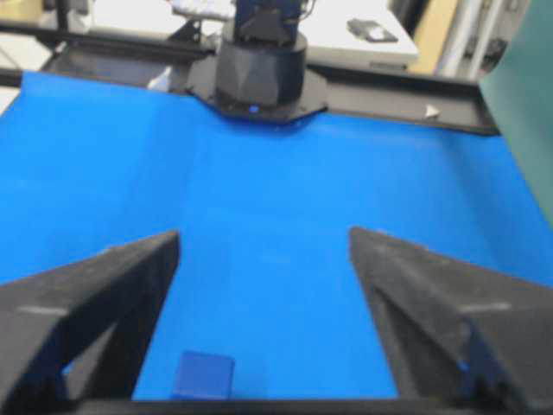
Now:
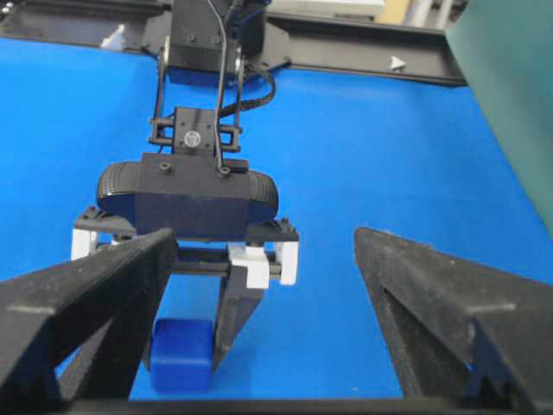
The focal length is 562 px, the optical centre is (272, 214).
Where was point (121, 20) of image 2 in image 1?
[166, 62]
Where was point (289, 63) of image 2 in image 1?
[326, 108]
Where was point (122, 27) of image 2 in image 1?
[168, 69]
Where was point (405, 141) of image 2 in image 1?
[438, 187]
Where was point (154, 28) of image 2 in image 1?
[198, 72]
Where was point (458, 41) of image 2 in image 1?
[492, 91]
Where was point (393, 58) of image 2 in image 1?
[427, 106]
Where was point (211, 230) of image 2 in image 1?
moved
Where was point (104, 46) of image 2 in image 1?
[150, 86]
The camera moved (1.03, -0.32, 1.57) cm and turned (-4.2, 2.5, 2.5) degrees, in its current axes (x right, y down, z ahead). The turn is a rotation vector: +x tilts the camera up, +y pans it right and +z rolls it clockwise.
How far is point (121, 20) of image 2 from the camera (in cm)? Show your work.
Match in image 1: (166, 62)
Lens distortion: small
Without the rotation = (166, 62) rotated by (4.2, -2.5, -2.5) degrees = (130, 21)
Shift in x = 130 − 121 = 9 px, too small to triangulate
Depth ≈ 84.7 cm
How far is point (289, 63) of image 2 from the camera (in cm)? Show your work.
Match in image 1: (326, 108)
Lens distortion: small
Without the rotation = (326, 108) rotated by (4.2, -2.5, -2.5) degrees = (296, 63)
Shift in x = 296 − 289 = 7 px, too small to triangulate
Depth ≈ 76.7 cm
